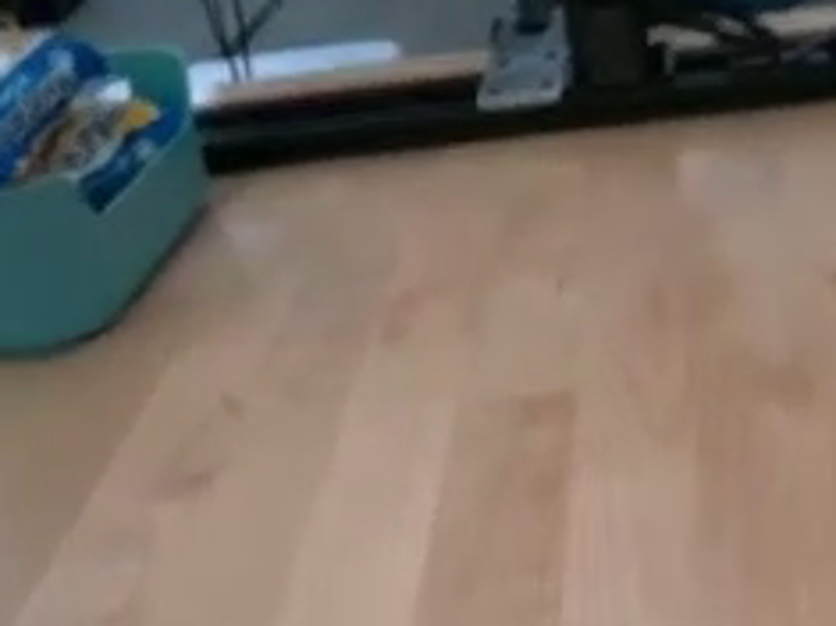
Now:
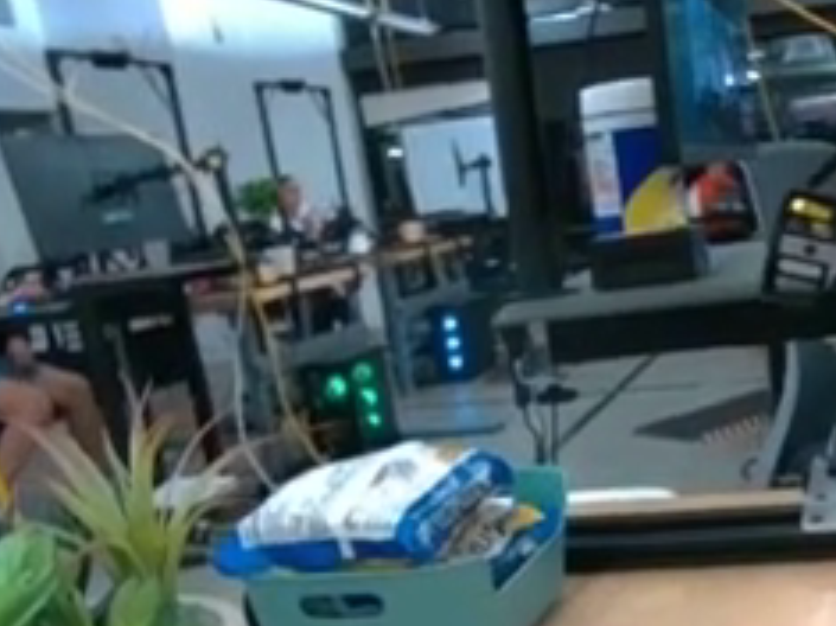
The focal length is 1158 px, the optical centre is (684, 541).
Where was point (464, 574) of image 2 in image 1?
[48, 199]
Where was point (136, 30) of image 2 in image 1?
out of view
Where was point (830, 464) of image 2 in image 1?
[523, 17]
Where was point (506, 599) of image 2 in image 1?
[118, 221]
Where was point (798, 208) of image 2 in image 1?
out of view
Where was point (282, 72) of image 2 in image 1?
out of view
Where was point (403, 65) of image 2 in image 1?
out of view
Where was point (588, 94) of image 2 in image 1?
out of view
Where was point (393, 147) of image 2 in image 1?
out of view
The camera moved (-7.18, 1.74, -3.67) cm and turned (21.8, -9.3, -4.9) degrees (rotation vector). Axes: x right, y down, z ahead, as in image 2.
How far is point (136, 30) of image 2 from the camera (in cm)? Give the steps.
Same point in image 1: out of view, so can't triangulate
Estimated depth ≈ 483.1 cm
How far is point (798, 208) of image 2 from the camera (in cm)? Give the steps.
Same point in image 1: out of view, so can't triangulate
Estimated depth ≈ 57.1 cm
